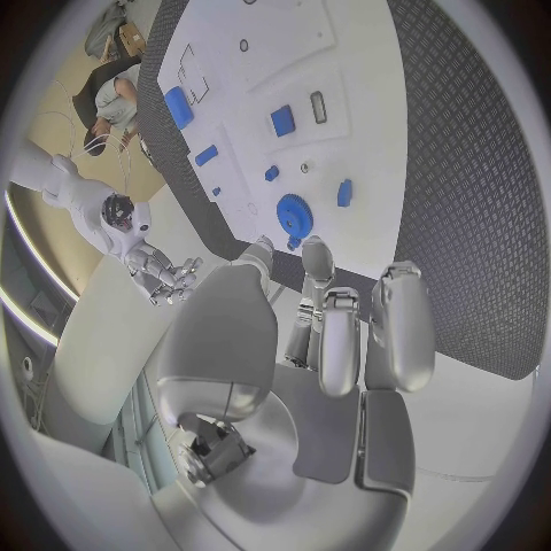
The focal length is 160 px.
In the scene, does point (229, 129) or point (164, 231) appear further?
point (164, 231)

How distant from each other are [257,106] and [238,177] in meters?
0.109

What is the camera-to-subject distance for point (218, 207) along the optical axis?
359 millimetres

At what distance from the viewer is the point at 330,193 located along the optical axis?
16.5 centimetres

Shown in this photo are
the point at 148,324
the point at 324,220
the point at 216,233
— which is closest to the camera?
the point at 324,220

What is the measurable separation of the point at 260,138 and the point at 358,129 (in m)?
0.117

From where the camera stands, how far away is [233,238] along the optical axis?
1.371 feet

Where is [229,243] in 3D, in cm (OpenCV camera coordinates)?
(-15.4, -8.7, 46.6)

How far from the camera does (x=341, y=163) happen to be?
5.21 inches

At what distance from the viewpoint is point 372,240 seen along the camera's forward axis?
0.168m

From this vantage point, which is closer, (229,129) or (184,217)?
(229,129)

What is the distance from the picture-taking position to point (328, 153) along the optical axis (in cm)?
13.2

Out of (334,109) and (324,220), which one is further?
(324,220)

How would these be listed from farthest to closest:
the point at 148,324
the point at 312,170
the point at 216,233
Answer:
the point at 148,324 > the point at 216,233 > the point at 312,170

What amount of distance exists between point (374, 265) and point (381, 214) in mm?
69

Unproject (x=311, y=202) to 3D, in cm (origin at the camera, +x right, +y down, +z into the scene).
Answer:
(4.4, -8.0, 19.0)

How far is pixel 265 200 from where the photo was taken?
0.242 metres

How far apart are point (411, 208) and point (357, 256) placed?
0.093 m

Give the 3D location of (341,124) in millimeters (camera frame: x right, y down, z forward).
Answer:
(55, -107, 103)

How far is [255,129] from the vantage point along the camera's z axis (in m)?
0.156

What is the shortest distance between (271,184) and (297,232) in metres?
0.069

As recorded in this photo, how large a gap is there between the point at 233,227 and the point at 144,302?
1.325m

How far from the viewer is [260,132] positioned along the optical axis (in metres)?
0.156
